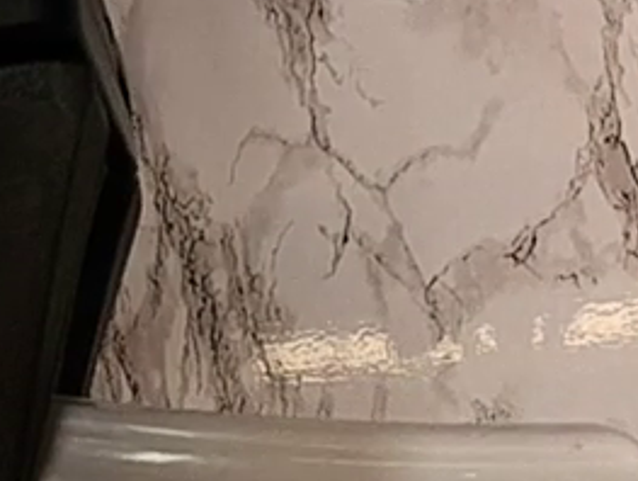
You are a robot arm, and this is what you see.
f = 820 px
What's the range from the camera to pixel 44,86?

8.2cm

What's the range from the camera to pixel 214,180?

34.2cm

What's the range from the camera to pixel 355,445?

10.8cm

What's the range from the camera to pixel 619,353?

26.6cm

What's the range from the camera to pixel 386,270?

30.5cm

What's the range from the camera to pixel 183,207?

34.7cm

